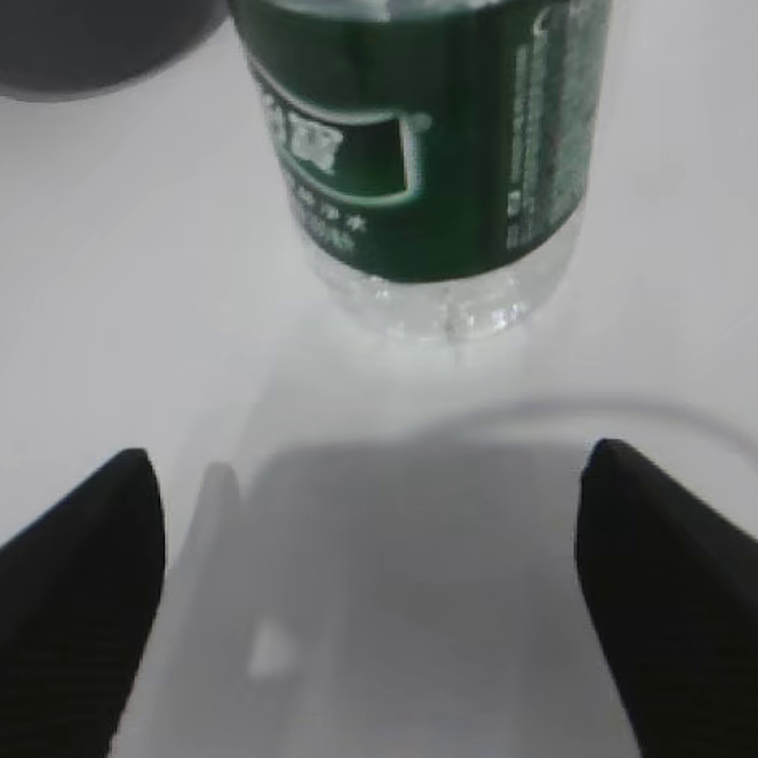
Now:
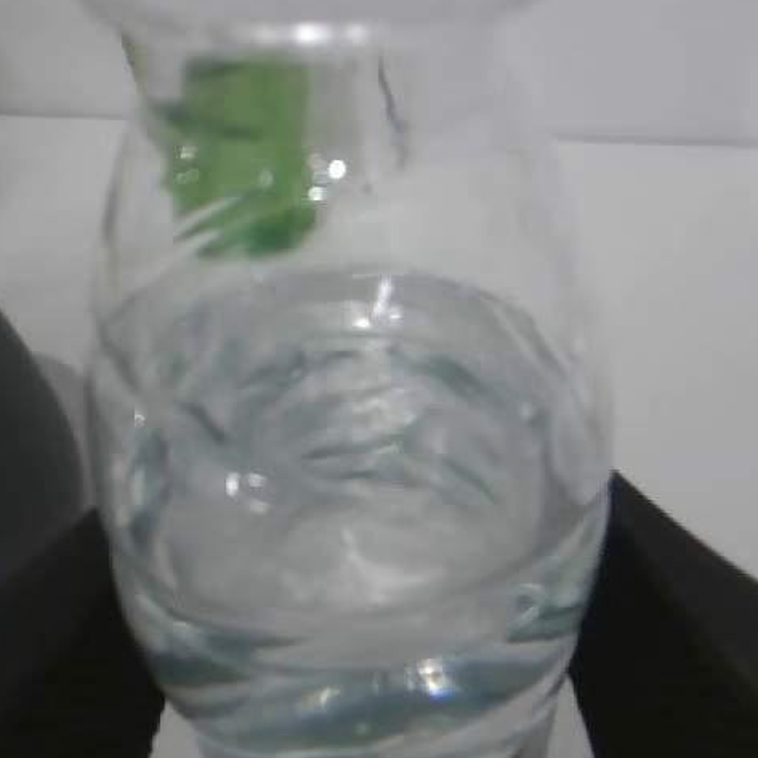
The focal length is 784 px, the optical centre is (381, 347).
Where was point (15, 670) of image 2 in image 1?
on the gripper
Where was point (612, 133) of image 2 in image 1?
out of view
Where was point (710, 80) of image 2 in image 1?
out of view
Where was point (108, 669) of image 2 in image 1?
on the gripper
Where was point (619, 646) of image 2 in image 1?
on the gripper
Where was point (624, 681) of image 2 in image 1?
on the gripper
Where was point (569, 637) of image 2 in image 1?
on the gripper
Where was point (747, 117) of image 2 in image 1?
out of view
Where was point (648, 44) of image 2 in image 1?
out of view
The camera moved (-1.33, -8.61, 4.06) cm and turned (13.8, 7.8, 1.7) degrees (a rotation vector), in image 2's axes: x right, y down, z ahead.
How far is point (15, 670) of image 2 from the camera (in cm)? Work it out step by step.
Same point in image 1: it moves with the camera, so can't triangulate
Depth: about 6.8 cm
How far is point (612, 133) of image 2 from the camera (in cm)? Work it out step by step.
Same point in image 1: out of view, so can't triangulate
Depth: about 35.6 cm
